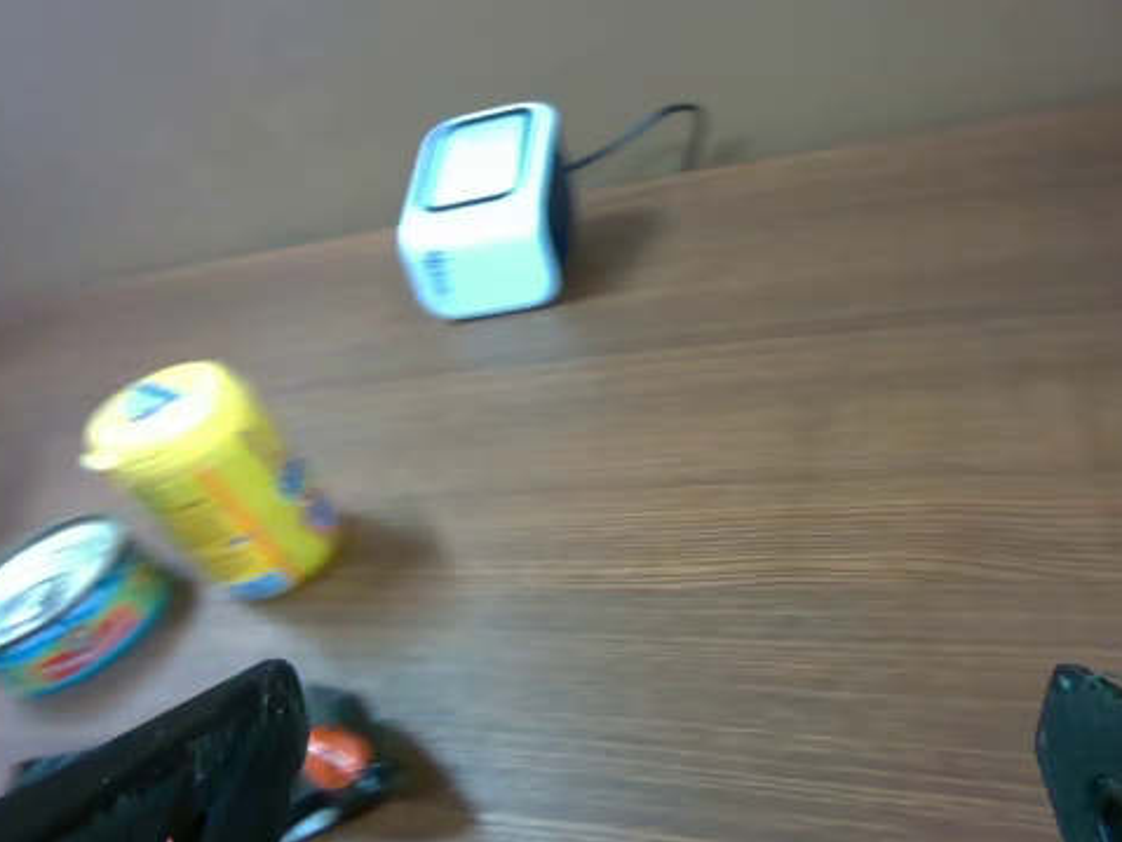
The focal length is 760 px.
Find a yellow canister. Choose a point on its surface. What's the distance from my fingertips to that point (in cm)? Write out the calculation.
Where the fingertips would meet: at (672, 699), depth ≈ 9.5 cm
Yellow canister: at (188, 446), depth ≈ 27.5 cm
Ahead = object depth − fingertip depth = 27.5 − 9.5 = 18.0 cm
Right of the fingertips ≈ -17.6 cm
Down from the fingertips ≈ -2.5 cm
Total distance = √(ahead² + right² + down²) = √(18.0² + (-17.6)² + (-2.5)²) = 25.3 cm
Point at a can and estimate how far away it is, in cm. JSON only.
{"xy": [57, 608], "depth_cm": 30.3}
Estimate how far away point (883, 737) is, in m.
0.217
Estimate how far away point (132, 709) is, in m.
0.296
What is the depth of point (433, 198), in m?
0.460
